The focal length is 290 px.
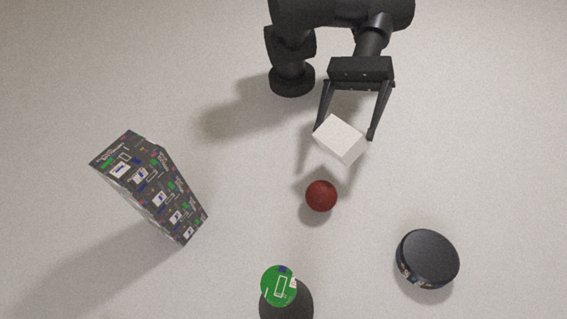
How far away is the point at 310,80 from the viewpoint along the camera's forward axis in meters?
0.700

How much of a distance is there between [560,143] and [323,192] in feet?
1.621

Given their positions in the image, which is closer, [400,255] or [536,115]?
[400,255]

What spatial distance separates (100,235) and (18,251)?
0.482ft

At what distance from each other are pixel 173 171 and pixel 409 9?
20.04 inches

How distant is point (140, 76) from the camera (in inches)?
32.19

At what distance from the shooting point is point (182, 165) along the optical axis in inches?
24.35

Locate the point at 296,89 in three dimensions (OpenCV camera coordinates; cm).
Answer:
(3.1, -16.5, 69.2)

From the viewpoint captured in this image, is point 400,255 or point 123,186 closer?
point 123,186

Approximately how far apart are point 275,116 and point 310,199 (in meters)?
0.257

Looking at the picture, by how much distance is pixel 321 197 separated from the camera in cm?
49.0

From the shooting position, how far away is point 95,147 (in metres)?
0.668

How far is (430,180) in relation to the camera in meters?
0.552

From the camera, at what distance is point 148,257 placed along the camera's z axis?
0.504 meters

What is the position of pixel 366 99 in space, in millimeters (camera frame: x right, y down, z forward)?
(197, -141, 694)

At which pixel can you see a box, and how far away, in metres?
[151, 185], 0.386 metres

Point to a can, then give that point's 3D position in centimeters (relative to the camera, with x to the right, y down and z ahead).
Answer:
(427, 259), at (21.3, 14.7, 43.4)

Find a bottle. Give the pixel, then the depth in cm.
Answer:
(283, 295), 23.7 cm

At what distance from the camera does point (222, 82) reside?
773 mm

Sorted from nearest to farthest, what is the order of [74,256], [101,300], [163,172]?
[163,172] → [101,300] → [74,256]

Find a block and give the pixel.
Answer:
(340, 140)
